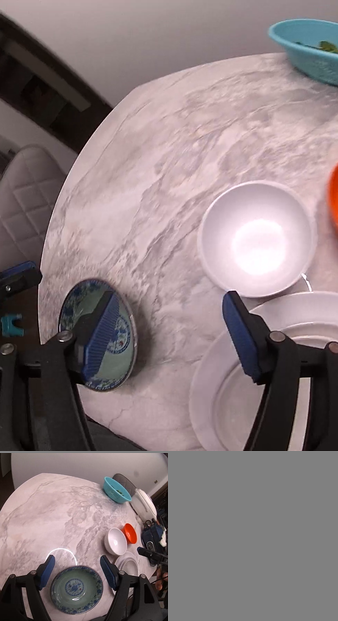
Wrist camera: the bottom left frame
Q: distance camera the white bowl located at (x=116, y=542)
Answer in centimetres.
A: 34.0
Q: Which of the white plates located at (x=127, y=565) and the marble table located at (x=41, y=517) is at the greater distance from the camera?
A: white plates
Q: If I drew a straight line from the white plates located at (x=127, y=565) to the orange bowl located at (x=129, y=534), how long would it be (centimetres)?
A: 18.0
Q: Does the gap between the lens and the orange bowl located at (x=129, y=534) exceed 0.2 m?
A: yes
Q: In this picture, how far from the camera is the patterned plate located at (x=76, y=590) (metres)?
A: 0.196
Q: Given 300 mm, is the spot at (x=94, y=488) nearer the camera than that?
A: no
